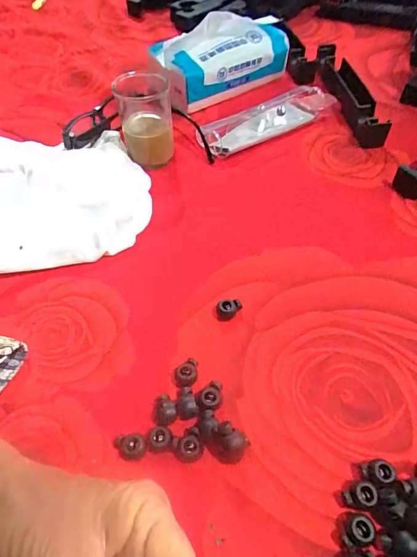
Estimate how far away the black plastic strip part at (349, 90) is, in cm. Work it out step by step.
Edges: (317, 48), (383, 144)
Actual size ≈ 13.9 cm
Size in the image = √((383 − 317)² + (144 − 48)²) = 116 px
Focal length ≈ 380 px
Depth = focal length × actual size ÷ size in the image = 380 × 13.9 ÷ 116 = 45.5 cm
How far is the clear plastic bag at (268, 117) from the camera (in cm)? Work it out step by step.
Edges: (208, 147), (333, 96)
Actual size ≈ 15.3 cm
Size in the image = √((333 − 208)² + (147 − 96)²) = 135 px
Depth = focal length × actual size ÷ size in the image = 380 × 15.3 ÷ 135 = 43.1 cm
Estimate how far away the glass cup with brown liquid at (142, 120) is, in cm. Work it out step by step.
Edges: (138, 70), (149, 168)
Actual size ≈ 10.0 cm
Size in the image = √((149 − 138)² + (168 − 70)²) = 99 px
Depth = focal length × actual size ÷ size in the image = 380 × 10.0 ÷ 99 = 38.4 cm
